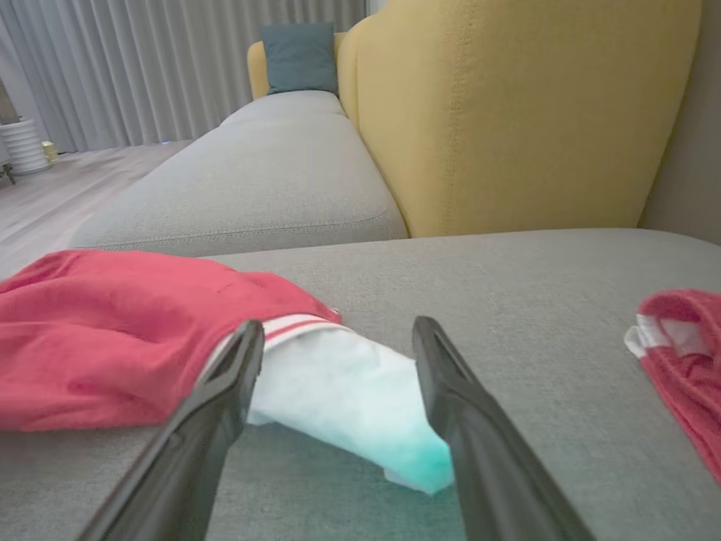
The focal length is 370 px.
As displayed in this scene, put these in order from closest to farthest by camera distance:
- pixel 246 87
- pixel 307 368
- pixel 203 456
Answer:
pixel 203 456, pixel 307 368, pixel 246 87

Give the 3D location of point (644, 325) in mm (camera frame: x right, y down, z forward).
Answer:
(154, 30, 208)

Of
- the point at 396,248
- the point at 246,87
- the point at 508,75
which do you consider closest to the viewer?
the point at 396,248

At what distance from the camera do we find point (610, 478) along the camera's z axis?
15.8 centimetres

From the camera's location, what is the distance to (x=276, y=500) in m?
0.149

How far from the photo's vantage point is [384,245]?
1.284 feet

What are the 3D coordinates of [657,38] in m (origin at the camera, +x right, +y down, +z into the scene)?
(0.325, -0.254, 0.432)

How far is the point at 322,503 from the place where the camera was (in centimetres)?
14.8

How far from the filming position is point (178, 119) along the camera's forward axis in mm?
3355

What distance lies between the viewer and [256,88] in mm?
2568

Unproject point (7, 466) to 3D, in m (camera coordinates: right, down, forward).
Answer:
(-0.178, 0.098, 0.161)

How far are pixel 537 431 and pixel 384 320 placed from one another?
0.112 m

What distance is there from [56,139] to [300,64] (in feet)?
8.536

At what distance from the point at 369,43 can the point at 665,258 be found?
38.17 inches

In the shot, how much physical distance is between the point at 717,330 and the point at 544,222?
372mm

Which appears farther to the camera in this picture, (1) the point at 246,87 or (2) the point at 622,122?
(1) the point at 246,87

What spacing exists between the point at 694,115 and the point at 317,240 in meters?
0.494

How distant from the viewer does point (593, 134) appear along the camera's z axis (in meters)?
0.470

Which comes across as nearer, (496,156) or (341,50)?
(496,156)

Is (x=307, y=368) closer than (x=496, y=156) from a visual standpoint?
Yes

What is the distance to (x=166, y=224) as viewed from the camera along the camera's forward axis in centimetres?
55.6

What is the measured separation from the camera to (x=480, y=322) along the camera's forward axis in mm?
252

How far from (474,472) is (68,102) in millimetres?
4359
